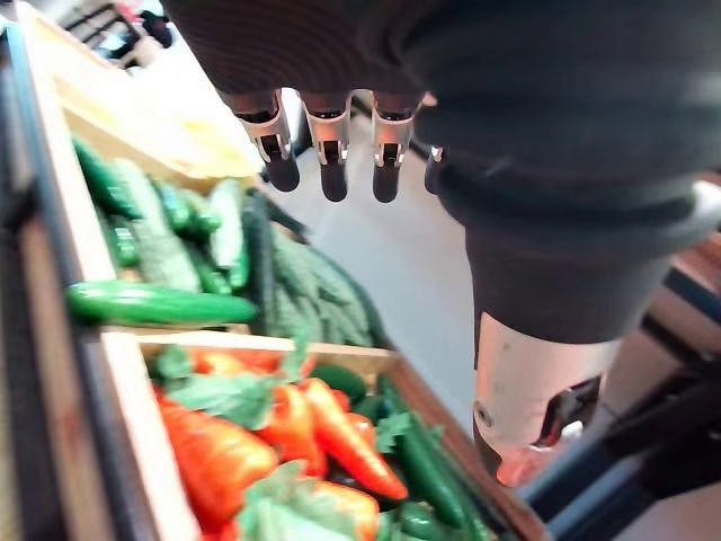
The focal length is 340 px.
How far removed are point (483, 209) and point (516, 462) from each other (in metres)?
0.097

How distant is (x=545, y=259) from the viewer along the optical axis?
0.067 meters

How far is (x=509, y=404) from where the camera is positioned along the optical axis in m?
0.102

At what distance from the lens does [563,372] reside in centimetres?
8.7

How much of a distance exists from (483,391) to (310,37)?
0.341 feet

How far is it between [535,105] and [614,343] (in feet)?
0.201

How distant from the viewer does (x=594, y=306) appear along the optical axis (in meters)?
0.071

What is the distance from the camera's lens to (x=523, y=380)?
94 millimetres

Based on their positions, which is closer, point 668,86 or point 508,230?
point 668,86

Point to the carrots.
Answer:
(225,451)

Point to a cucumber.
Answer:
[158,304]

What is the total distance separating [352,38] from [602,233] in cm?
5.8

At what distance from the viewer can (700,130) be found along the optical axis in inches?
1.73

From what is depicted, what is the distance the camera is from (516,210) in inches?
2.39

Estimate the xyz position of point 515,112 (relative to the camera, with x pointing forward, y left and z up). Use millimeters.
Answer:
(48, -20, 24)

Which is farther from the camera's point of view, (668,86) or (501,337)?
(501,337)

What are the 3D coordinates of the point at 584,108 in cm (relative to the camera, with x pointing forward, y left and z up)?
(4.4, -2.8, 2.2)

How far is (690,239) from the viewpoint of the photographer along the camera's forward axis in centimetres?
5.6
